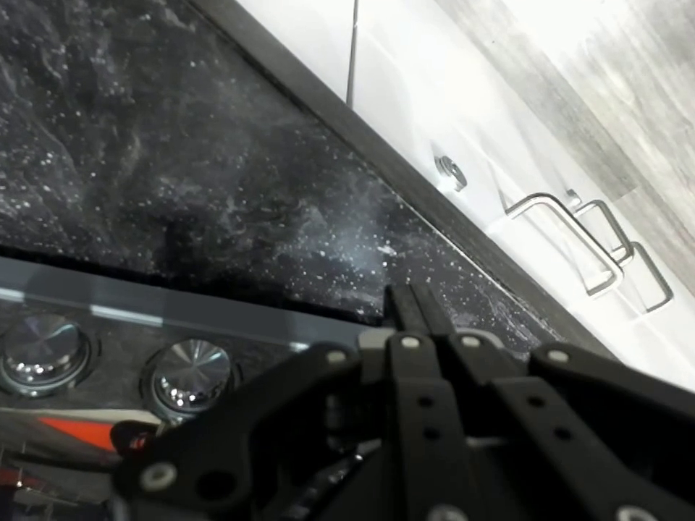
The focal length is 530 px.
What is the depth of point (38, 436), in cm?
17.9
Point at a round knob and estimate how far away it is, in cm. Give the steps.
Position in the image: (192, 377)
Edge pixels: (164, 403), (217, 347)
Size in the image = √((217 - 164)² + (403 - 347)²) = 77 px
Physical size ≈ 2.8 cm
Distance = focal length · physical size / size in the image = 530 · 2.8 / 77 = 19.3 cm
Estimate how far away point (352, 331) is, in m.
0.242
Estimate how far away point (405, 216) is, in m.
0.214
